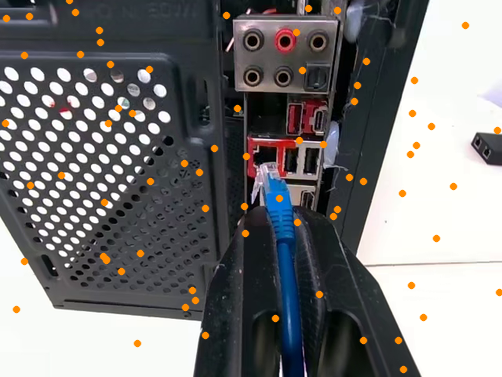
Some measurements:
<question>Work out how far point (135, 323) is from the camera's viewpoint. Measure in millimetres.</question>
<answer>205</answer>
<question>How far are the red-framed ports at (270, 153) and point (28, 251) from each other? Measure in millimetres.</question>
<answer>156</answer>
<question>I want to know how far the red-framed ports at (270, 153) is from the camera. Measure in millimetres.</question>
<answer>139</answer>
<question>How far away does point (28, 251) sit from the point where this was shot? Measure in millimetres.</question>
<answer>181</answer>
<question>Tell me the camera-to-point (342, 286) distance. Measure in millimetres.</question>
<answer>62</answer>
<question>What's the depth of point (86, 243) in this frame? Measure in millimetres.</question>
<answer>172</answer>
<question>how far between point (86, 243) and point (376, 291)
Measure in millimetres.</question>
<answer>160</answer>
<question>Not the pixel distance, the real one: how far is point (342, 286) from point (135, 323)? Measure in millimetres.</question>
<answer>185</answer>
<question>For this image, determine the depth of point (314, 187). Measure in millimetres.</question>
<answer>145</answer>
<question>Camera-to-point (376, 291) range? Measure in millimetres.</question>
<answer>62</answer>
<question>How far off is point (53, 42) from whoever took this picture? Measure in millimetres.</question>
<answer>113</answer>
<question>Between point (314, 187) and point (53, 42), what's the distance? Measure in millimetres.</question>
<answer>120</answer>
